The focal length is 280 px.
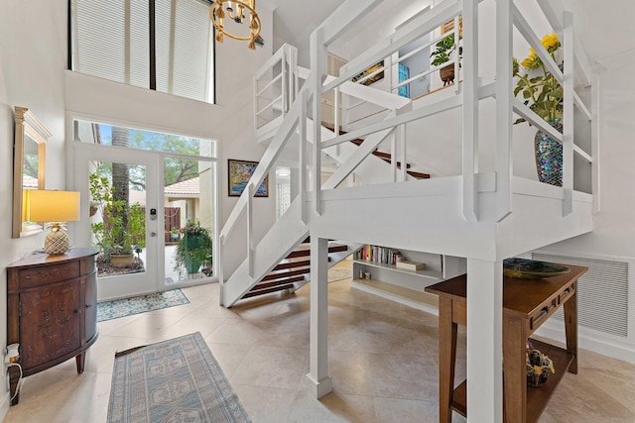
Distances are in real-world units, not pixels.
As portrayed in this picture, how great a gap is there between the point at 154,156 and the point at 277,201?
8.32 feet

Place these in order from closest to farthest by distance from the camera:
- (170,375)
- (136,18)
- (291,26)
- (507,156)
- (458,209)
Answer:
(507,156)
(458,209)
(170,375)
(136,18)
(291,26)

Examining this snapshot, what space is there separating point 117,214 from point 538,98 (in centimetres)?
475

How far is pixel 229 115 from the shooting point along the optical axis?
448cm

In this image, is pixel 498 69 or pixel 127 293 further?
pixel 127 293

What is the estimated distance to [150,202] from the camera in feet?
12.7

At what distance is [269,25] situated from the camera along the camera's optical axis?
4.88m

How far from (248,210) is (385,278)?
2.32 metres

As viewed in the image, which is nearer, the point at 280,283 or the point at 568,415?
the point at 568,415

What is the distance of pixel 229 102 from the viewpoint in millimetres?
4492

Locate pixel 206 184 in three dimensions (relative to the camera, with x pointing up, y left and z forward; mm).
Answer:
(424, 1750, 4406)

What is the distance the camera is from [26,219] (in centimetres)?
198

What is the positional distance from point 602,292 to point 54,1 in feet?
19.5

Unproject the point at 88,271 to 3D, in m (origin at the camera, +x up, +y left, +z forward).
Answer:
(-0.47, 1.77, 2.16)

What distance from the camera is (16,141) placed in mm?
1872

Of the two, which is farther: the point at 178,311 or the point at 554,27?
the point at 178,311

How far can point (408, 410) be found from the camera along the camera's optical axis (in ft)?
5.45

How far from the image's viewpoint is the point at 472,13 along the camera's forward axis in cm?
102

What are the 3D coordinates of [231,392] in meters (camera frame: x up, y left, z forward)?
(-1.20, 0.57, 1.83)

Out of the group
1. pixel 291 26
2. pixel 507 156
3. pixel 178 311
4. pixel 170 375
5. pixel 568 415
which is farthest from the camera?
pixel 291 26

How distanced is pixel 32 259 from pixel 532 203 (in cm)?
307

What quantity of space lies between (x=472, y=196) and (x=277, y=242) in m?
1.65

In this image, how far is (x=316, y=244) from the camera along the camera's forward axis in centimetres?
188
